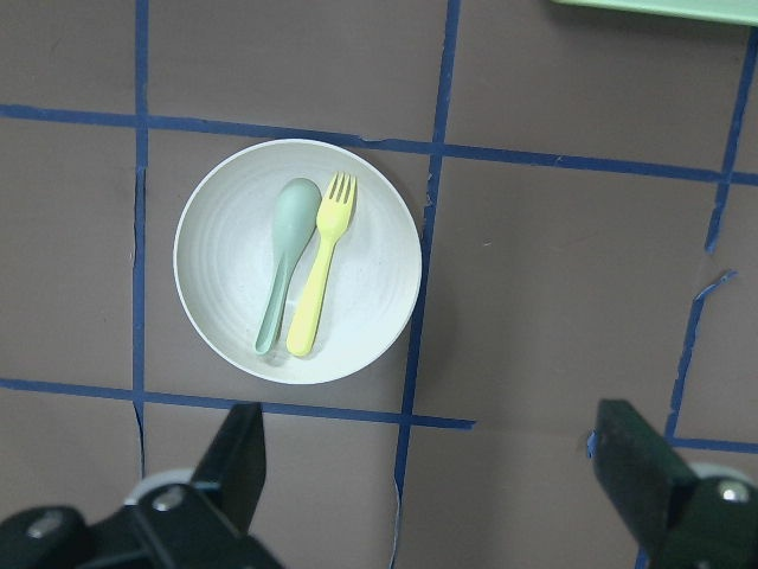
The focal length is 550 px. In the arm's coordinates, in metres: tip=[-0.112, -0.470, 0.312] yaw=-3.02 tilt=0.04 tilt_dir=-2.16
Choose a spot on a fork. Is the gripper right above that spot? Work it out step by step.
Fork: at (333, 218)
Going straight down, the gripper lands at: (401, 266)
Gap right in the picture ~ -0.054 m
Gap up in the picture ~ 0.040 m
Picture right, in the arm's axes = (cos(yaw), sin(yaw)) = (cos(-3.02), sin(-3.02)) = (-0.993, -0.121)
Picture up, in the arm's axes = (-sin(yaw), cos(yaw)) = (0.121, -0.993)
Move = gap right * picture right + gap up * picture up = -0.054 * (-0.993, -0.121) + 0.040 * (0.121, -0.993) = (0.058, -0.033) m
Goal = tip + move = (-0.112, -0.470) + (0.058, -0.033) = (-0.054, -0.503) m
Distance to move = sqrt(0.058**2 + (-0.033)**2) = 0.067 m
Lined up (within 0.02 m)? 0.067 >= 0.02, so no
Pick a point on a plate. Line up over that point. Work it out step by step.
Plate: at (222, 243)
Going straight down, the gripper lands at: (401, 266)
Gap right in the picture ~ -0.145 m
Gap up in the picture ~ 0.022 m
Picture right, in the arm's axes = (cos(yaw), sin(yaw)) = (cos(-3.02), sin(-3.02)) = (-0.993, -0.121)
Picture up, in the arm's axes = (-sin(yaw), cos(yaw)) = (0.121, -0.993)
Move = gap right * picture right + gap up * picture up = -0.145 * (-0.993, -0.121) + 0.022 * (0.121, -0.993) = (0.147, -0.004) m
Goal = tip + move = (-0.112, -0.470) + (0.147, -0.004) = (0.035, -0.474) m
Distance to move = sqrt(0.147**2 + (-0.004)**2) = 0.147 m
Already lined up (within 0.02 m)? 0.147 >= 0.02, so no
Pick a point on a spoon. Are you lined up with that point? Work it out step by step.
Spoon: at (299, 202)
Going straight down, the gripper lands at: (401, 266)
Gap right in the picture ~ -0.081 m
Gap up in the picture ~ 0.053 m
Picture right, in the arm's axes = (cos(yaw), sin(yaw)) = (cos(-3.02), sin(-3.02)) = (-0.993, -0.121)
Picture up, in the arm's axes = (-sin(yaw), cos(yaw)) = (0.121, -0.993)
Move = gap right * picture right + gap up * picture up = -0.081 * (-0.993, -0.121) + 0.053 * (0.121, -0.993) = (0.087, -0.043) m
Goal = tip + move = (-0.112, -0.470) + (0.087, -0.043) = (-0.025, -0.513) m
Distance to move = sqrt(0.087**2 + (-0.043)**2) = 0.097 m
Lined up (within 0.02 m)? 0.097 >= 0.02, so no
